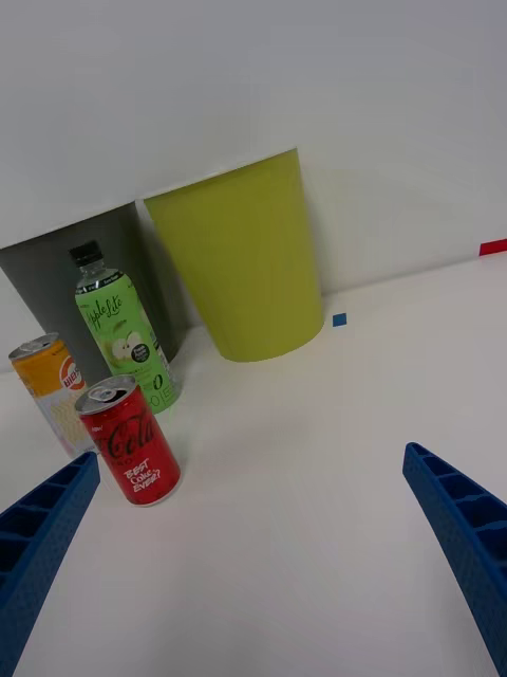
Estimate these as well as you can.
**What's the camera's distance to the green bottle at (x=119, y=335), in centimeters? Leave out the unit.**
44.8

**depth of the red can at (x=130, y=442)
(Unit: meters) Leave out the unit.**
0.324

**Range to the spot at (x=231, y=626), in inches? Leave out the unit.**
9.6

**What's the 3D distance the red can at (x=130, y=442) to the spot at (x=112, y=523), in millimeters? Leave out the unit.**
83

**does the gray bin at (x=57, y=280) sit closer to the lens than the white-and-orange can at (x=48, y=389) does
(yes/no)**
No.

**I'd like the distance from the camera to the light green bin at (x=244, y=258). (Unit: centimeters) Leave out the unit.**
46.8

